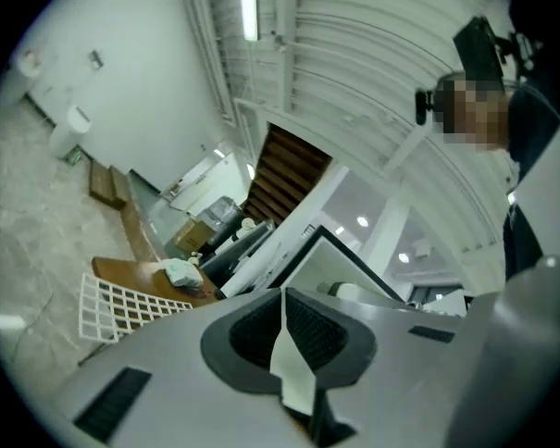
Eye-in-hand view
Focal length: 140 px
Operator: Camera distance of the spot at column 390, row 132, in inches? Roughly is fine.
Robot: It's roughly 47 in from the lens.
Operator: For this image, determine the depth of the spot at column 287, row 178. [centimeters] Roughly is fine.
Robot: Close to 265 cm.
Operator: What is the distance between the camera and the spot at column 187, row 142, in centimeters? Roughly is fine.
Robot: The camera is 244 cm from the spot at column 187, row 142.
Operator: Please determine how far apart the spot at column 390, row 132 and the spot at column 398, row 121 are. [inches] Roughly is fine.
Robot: Just about 7 in.
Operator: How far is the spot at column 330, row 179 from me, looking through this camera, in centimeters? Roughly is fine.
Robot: Close to 171 cm.
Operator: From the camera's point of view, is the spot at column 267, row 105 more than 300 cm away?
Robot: no
